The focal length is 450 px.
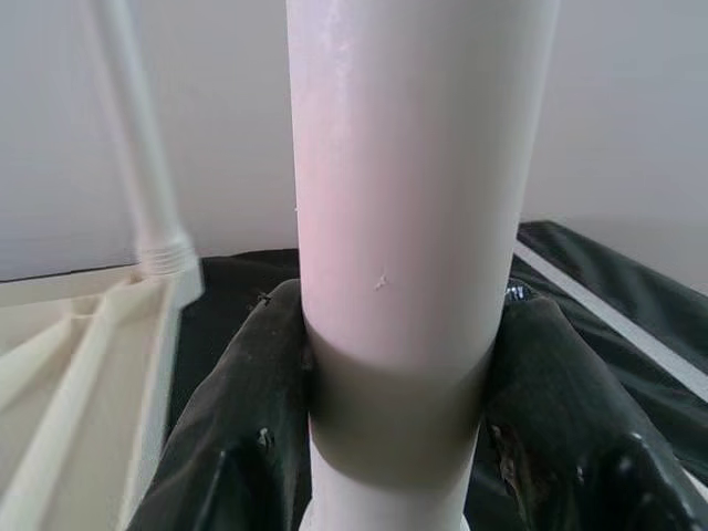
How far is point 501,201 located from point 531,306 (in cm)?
2.1

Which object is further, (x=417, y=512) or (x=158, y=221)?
(x=158, y=221)

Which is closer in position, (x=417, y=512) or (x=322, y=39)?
(x=322, y=39)

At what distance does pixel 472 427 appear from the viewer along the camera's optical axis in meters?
0.079

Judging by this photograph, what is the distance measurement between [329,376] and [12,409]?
363 millimetres

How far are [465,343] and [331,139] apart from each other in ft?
0.119

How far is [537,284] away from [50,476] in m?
0.448

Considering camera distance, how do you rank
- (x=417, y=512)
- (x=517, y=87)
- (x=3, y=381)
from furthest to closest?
1. (x=3, y=381)
2. (x=417, y=512)
3. (x=517, y=87)

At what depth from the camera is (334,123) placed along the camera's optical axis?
0.198 ft

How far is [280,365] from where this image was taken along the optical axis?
6.5 centimetres

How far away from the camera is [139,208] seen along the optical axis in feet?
1.428

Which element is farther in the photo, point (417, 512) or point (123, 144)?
point (123, 144)

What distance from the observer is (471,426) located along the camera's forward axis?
7.8 cm

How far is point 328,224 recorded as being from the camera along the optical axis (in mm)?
65

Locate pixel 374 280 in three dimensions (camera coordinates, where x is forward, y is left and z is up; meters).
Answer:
(0.063, -0.003, -0.003)

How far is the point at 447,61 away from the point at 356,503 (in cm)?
7.6

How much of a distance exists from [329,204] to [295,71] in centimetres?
2.0

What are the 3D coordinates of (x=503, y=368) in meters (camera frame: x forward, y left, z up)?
(0.069, -0.024, -0.017)

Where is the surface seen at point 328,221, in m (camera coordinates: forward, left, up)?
(0.065, 0.003, 0.006)

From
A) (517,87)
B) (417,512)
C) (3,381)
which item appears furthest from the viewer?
(3,381)

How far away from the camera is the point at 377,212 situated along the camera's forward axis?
0.199ft

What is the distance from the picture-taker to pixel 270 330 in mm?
71

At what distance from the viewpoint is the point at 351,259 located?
0.064m
